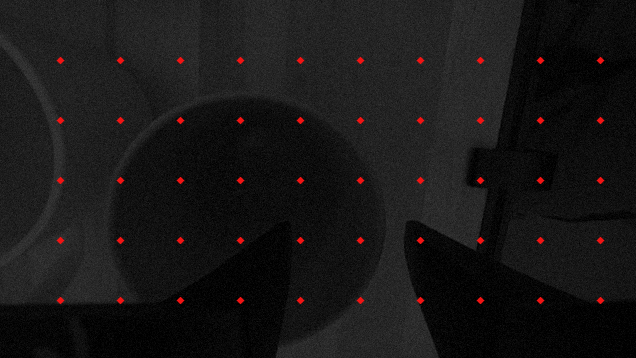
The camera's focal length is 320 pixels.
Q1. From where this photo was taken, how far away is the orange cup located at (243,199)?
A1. It's roughly 18.0cm from the lens.

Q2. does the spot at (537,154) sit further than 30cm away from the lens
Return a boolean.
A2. false

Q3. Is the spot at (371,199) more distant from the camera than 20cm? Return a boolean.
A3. false

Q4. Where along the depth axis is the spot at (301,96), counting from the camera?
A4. Maybe 18.5cm.

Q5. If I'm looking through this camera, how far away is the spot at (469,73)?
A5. About 19.5cm from the camera.

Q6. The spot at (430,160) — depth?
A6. Maybe 20.3cm.

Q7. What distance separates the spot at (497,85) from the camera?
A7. The camera is 19.9cm from the spot at (497,85).

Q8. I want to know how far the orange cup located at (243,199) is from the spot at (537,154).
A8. roughly 18.6cm

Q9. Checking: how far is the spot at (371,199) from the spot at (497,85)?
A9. It's about 14.7cm.

